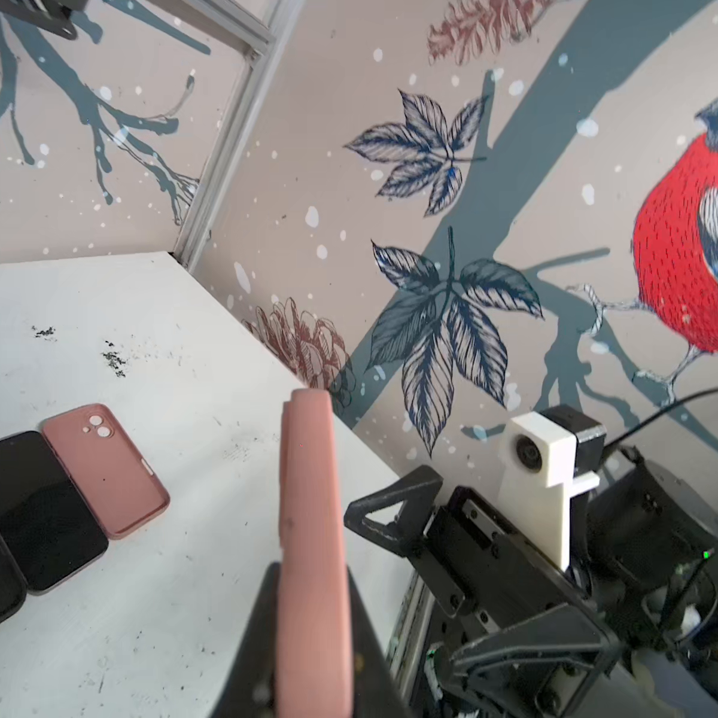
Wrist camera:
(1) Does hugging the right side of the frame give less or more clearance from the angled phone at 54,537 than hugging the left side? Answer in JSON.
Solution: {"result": "more"}
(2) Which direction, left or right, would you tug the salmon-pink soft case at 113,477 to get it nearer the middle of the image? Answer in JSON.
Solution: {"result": "right"}
